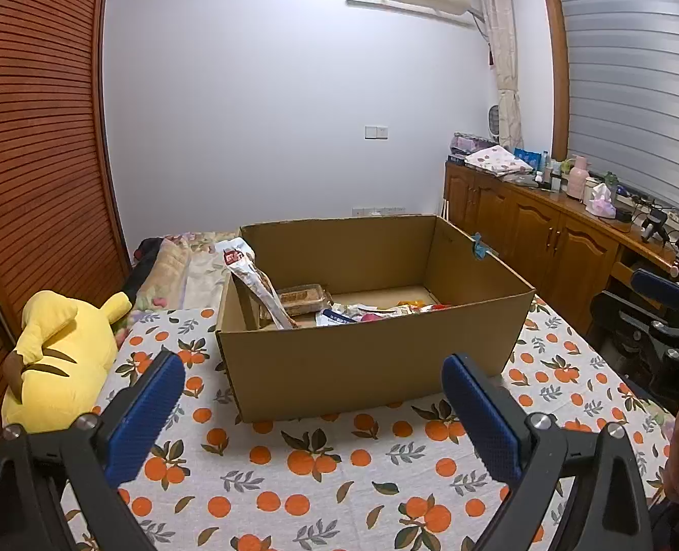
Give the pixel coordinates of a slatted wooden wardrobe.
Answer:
(21, 156)

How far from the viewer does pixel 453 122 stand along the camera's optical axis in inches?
81.93

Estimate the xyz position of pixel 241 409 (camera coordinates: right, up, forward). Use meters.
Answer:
(-0.090, -0.128, 0.266)

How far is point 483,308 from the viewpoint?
26.4 centimetres

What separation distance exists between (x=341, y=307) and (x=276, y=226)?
5.71 inches

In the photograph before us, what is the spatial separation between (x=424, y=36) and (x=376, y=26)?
1.226ft

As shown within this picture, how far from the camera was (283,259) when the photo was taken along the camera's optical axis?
0.448 metres

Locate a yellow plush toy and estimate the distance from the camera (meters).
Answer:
[57,359], 0.368 meters

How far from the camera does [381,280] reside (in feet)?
1.638

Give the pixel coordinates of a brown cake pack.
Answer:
(304,301)

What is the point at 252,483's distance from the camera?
221 millimetres

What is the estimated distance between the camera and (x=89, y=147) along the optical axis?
77.8cm

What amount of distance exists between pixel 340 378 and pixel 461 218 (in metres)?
2.164

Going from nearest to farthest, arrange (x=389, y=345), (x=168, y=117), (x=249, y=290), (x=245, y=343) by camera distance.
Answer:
(x=245, y=343) < (x=389, y=345) < (x=249, y=290) < (x=168, y=117)

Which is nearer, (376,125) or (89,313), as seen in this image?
(89,313)

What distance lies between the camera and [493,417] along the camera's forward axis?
0.074m

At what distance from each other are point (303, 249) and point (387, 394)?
9.50 inches

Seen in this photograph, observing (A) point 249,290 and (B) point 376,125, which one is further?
(B) point 376,125

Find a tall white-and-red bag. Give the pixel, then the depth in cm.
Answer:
(256, 283), 33.2 cm

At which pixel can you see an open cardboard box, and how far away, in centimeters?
(368, 364), 26.3 centimeters

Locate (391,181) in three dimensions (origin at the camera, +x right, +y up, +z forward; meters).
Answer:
(0.393, 0.690, 2.226)

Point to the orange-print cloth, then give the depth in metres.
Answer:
(296, 481), 0.226 metres

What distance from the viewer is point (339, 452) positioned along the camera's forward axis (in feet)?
0.842
